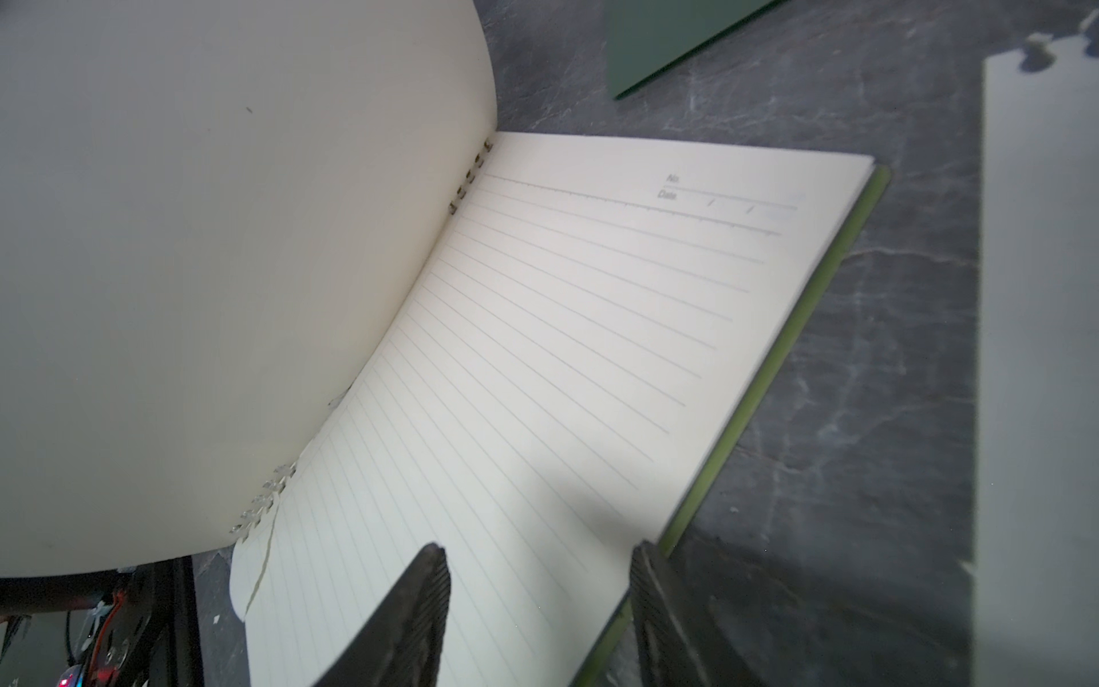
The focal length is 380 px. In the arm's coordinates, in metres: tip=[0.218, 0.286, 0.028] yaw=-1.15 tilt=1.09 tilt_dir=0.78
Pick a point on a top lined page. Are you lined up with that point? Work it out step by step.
Top lined page: pixel (517, 437)
Going straight down, the gripper lands at: (578, 564)
Error right in the image ≈ -0.021 m
Error up in the image ≈ 0.037 m
Image right, in the arm's axes = (cos(yaw), sin(yaw)) = (cos(-1.15), sin(-1.15)) = (0.408, -0.913)
Image up, in the arm's axes = (-sin(yaw), cos(yaw)) = (0.913, 0.408)
Move = error right * image right + error up * image up = -0.021 * (0.408, -0.913) + 0.037 * (0.913, 0.408) = (0.025, 0.034) m
Goal = tip + move = (0.218, 0.286) + (0.025, 0.034) = (0.243, 0.320) m
Length of the move = sqrt(0.025^2 + 0.034^2) = 0.042 m
Lined up (within 0.02 m)? 0.042 >= 0.02, so no
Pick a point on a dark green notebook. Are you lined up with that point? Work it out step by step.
Dark green notebook: pixel (757, 390)
Going straight down, the gripper lands at: (578, 564)
Error right in the image ≈ 0.055 m
Error up in the image ≈ 0.035 m
Image right, in the arm's axes = (cos(yaw), sin(yaw)) = (cos(-1.15), sin(-1.15)) = (0.408, -0.913)
Image up, in the arm's axes = (-sin(yaw), cos(yaw)) = (0.913, 0.408)
Move = error right * image right + error up * image up = 0.055 * (0.408, -0.913) + 0.035 * (0.913, 0.408) = (0.054, -0.036) m
Goal = tip + move = (0.218, 0.286) + (0.054, -0.036) = (0.272, 0.250) m
Length of the move = sqrt(0.054^2 + (-0.036)^2) = 0.065 m
Lined up (within 0.02 m)? 0.065 >= 0.02, so no
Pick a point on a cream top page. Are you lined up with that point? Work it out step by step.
Cream top page: pixel (238, 149)
Going straight down, the gripper lands at: (578, 564)
Error right in the image ≈ -0.063 m
Error up in the image ≈ 0.106 m
Image right, in the arm's axes = (cos(yaw), sin(yaw)) = (cos(-1.15), sin(-1.15)) = (0.408, -0.913)
Image up, in the arm's axes = (-sin(yaw), cos(yaw)) = (0.913, 0.408)
Move = error right * image right + error up * image up = -0.063 * (0.408, -0.913) + 0.106 * (0.913, 0.408) = (0.071, 0.101) m
Goal = tip + move = (0.218, 0.286) + (0.071, 0.101) = (0.289, 0.387) m
Length of the move = sqrt(0.071^2 + 0.101^2) = 0.123 m
Lined up (within 0.02 m)? 0.123 >= 0.02, so no
